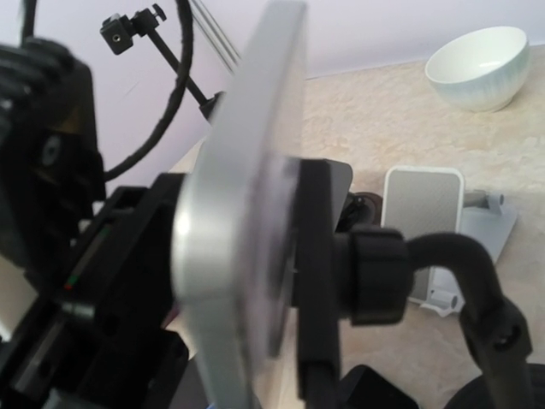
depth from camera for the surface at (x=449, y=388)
10.5 in
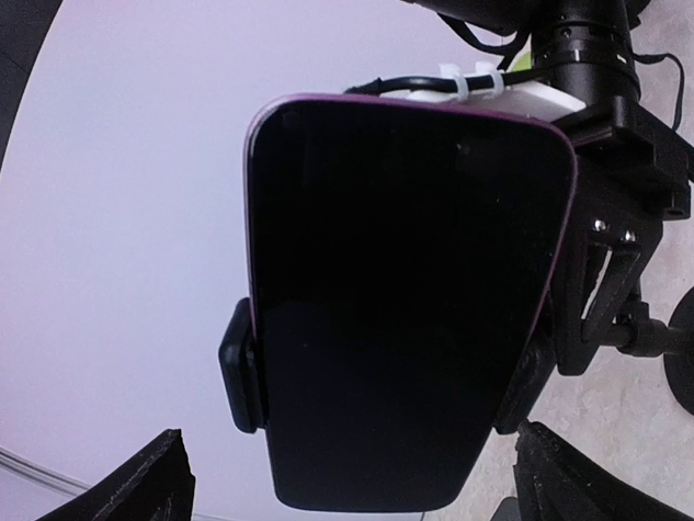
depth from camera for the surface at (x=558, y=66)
5.5 in
